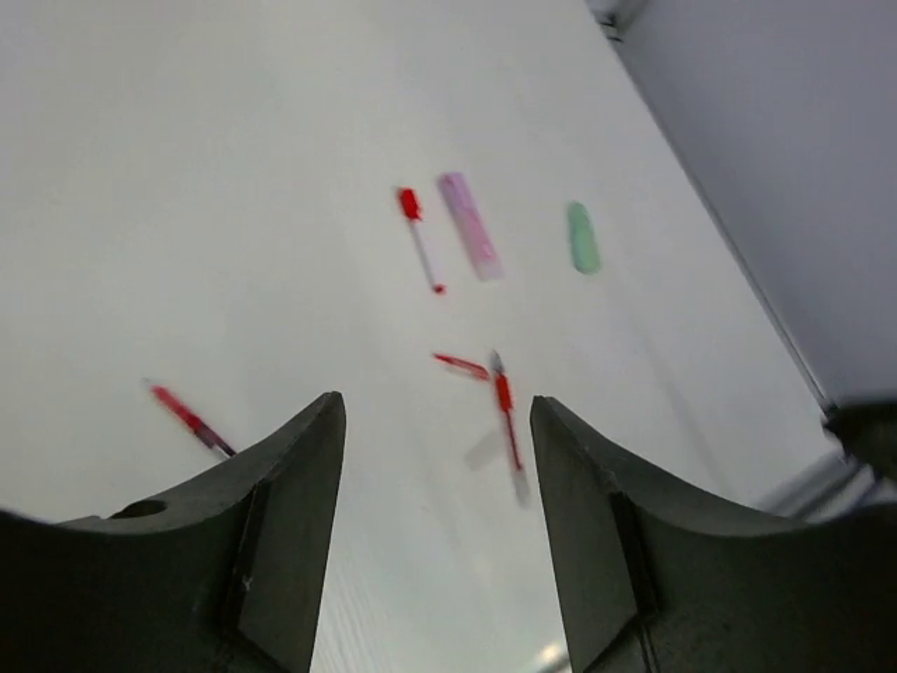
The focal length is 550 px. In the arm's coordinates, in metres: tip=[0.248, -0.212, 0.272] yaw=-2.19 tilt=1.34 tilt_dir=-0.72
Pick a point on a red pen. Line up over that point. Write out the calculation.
Red pen: pixel (170, 400)
Going straight down, the gripper lands at: (291, 526)
Offset right in the image: about -0.091 m
Offset up in the image: about 0.074 m
Image right, in the arm's axes = (cos(yaw), sin(yaw)) = (cos(-2.19), sin(-2.19)) = (-0.580, -0.814)
Image up, in the arm's axes = (-sin(yaw), cos(yaw)) = (0.814, -0.580)
Move = offset right * image right + offset up * image up = -0.091 * (-0.580, -0.814) + 0.074 * (0.814, -0.580) = (0.113, 0.031) m
New position = tip + move = (0.248, -0.212) + (0.113, 0.031) = (0.361, -0.181) m
Length of the move = sqrt(0.113^2 + 0.031^2) = 0.117 m
Lined up to begin with (within 0.02 m)? 0.117 >= 0.02, so no
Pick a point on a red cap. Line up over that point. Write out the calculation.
Red cap: pixel (407, 195)
Going straight down, the gripper lands at: (291, 526)
Offset right in the image: about 0.063 m
Offset up in the image: about 0.297 m
Image right, in the arm's axes = (cos(yaw), sin(yaw)) = (cos(-2.19), sin(-2.19)) = (-0.580, -0.814)
Image up, in the arm's axes = (-sin(yaw), cos(yaw)) = (0.814, -0.580)
Move = offset right * image right + offset up * image up = 0.063 * (-0.580, -0.814) + 0.297 * (0.814, -0.580) = (0.205, -0.224) m
New position = tip + move = (0.248, -0.212) + (0.205, -0.224) = (0.453, -0.436) m
Length of the move = sqrt(0.205^2 + (-0.224)^2) = 0.304 m
Lined up to begin with (within 0.02 m)? 0.304 >= 0.02, so no
